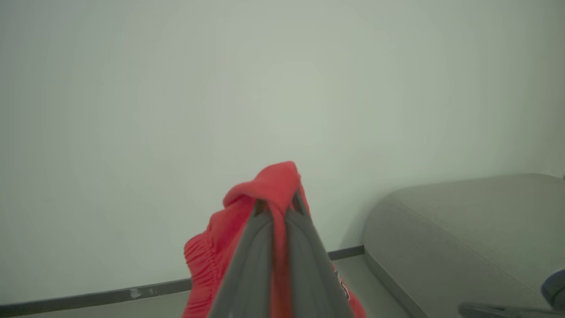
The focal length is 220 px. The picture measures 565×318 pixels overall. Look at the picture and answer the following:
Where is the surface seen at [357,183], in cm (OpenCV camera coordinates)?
(24.7, 10.3, 70.4)

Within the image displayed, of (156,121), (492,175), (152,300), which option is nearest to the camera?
(156,121)

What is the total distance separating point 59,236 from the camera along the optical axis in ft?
1.597

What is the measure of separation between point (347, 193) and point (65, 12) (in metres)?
0.788

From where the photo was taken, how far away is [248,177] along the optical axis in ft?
1.904

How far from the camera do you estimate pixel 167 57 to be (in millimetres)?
432

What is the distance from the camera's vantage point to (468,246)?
1.497ft

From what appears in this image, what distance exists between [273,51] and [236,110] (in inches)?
6.22

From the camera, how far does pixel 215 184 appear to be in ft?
1.841

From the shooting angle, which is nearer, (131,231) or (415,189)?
(131,231)

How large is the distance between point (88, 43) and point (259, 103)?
13.57 inches

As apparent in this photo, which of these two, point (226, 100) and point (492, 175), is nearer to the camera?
point (226, 100)

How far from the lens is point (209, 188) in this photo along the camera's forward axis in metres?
0.560

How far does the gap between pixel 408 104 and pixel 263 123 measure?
1.457 feet

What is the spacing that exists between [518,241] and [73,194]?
975mm

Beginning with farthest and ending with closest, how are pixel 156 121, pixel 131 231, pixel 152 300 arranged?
pixel 152 300 > pixel 131 231 > pixel 156 121

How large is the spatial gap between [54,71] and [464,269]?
913mm

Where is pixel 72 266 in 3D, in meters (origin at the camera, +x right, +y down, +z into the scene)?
(-0.533, 0.292, 0.521)

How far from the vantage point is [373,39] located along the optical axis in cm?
54.7

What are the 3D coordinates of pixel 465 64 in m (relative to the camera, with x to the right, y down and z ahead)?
(0.577, -0.275, 0.656)

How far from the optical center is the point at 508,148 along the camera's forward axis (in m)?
0.890

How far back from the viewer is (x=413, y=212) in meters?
0.580
